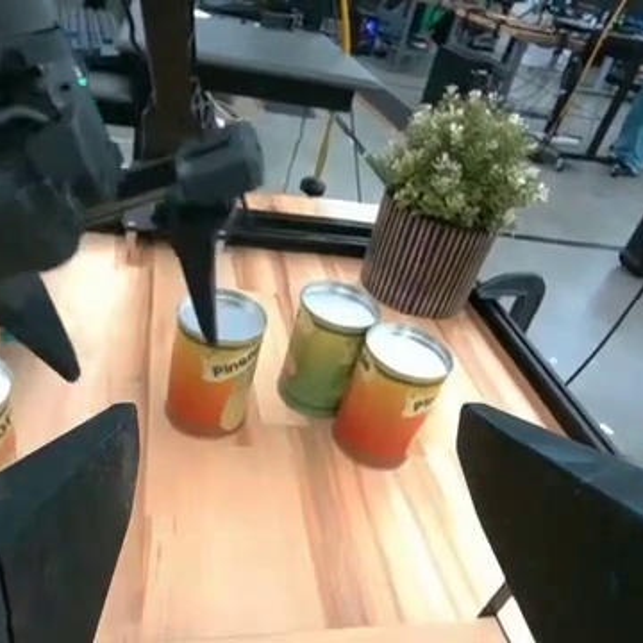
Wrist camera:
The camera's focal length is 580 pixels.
(1) If the gripper pulled the orange can at (402, 372) sideways toward itself, which way would the orange can at (402, 372) slide, left or right, from the camera's view?
A. left
B. right
Solution: A
(2) Which word, right or left, makes 'the green-labelled can at (338, 313) is not to the ___ of the gripper' true from the camera's view?
A. left
B. right
Solution: A
